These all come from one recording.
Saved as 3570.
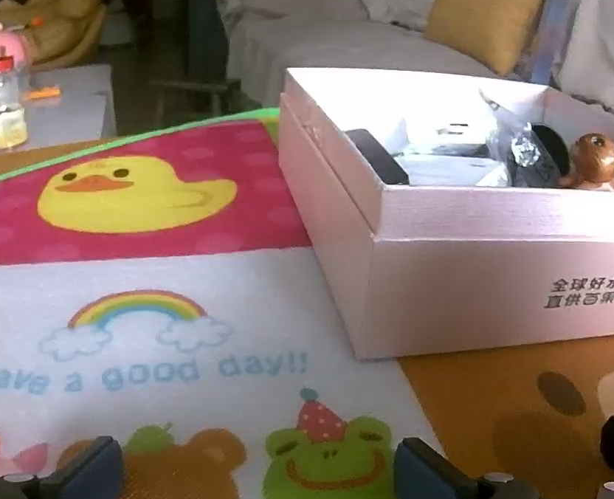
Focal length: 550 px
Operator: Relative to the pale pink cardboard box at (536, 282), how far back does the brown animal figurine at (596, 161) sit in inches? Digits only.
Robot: 2.3
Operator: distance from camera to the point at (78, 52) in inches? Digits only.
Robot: 72.1
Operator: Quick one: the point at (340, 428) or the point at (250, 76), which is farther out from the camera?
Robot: point at (250, 76)
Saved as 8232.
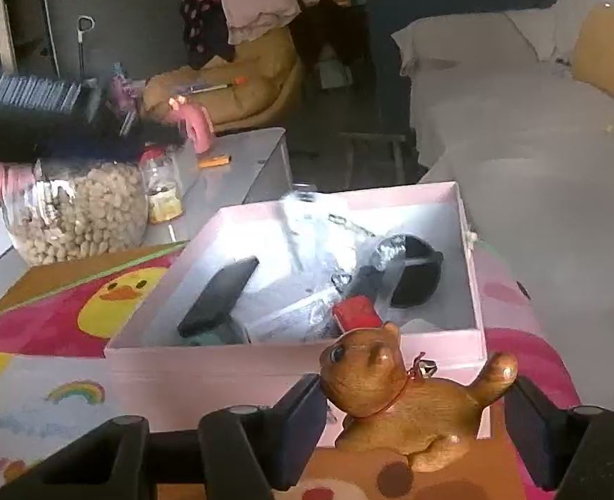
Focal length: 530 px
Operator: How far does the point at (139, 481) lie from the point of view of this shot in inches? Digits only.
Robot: 2.8
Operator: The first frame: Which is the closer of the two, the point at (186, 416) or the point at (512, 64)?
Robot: point at (186, 416)
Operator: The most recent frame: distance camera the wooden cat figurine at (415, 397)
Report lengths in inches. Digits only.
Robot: 4.9
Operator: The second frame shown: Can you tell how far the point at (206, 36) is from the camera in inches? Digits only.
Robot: 102.1
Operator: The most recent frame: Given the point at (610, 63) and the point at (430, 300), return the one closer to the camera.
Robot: point at (430, 300)
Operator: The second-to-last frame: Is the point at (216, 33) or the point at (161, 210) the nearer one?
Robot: point at (161, 210)
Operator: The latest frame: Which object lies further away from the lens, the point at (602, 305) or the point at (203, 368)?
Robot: point at (602, 305)
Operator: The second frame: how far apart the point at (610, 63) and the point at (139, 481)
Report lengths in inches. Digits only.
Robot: 56.5
